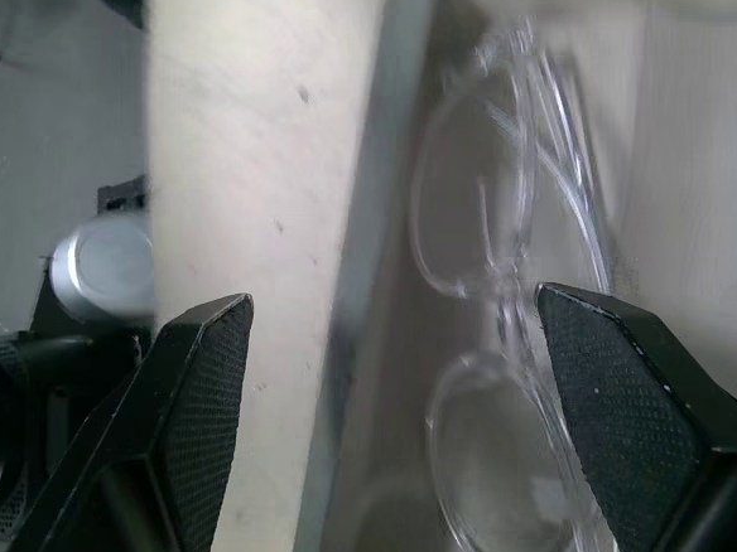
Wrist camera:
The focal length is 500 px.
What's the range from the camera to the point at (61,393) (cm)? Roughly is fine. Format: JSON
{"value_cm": 28}
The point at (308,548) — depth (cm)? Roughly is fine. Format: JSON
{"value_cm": 12}
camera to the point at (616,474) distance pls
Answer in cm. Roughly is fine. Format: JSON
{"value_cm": 8}
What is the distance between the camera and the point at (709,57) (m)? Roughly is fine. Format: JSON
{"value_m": 0.10}
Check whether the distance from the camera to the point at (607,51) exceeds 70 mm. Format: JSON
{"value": true}
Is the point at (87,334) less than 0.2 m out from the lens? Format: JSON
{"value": false}
